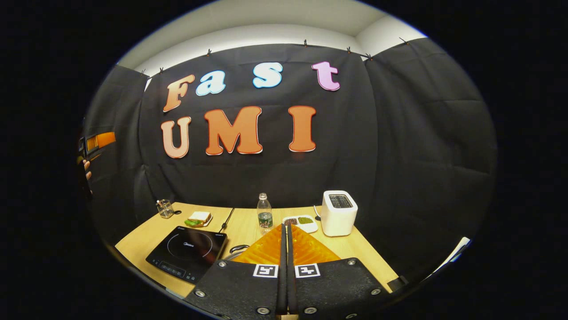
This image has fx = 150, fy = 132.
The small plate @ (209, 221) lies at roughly 59.7 cm from the camera.
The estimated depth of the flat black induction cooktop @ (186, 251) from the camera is 31.0 cm.
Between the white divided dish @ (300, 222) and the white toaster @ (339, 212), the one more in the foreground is the white toaster.
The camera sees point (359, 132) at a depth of 78.5 cm.
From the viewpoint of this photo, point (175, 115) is 68.9 cm away.
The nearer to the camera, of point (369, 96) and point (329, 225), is point (329, 225).
